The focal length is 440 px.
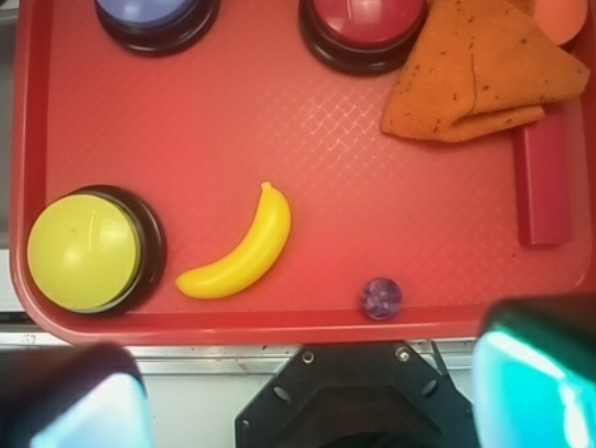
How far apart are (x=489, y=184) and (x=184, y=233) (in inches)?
8.23

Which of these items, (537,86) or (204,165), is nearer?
(537,86)

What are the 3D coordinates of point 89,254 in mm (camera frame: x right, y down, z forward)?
(-125, 18, 262)

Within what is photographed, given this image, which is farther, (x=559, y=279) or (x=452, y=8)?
(x=559, y=279)

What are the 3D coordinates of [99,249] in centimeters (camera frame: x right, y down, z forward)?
(-11.9, 1.5, 26.3)

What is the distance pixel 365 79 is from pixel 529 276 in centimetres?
17.5

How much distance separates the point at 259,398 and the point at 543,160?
0.24 metres

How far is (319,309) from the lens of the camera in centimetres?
29.1

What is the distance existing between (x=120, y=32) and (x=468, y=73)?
224 mm

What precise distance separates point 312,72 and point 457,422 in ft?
0.80

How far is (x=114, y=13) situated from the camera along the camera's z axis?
26.9 cm

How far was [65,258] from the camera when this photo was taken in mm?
261

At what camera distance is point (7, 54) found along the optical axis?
1.028 feet

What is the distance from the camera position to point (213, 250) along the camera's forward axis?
294 mm

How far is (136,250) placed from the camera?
266mm

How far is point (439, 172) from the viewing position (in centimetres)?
29.1

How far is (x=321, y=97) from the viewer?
0.970 feet

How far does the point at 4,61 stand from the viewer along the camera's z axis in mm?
313

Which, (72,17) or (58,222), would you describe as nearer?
(58,222)

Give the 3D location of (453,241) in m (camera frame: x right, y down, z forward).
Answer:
(0.104, 0.012, 0.289)

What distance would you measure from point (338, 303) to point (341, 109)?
13.1cm
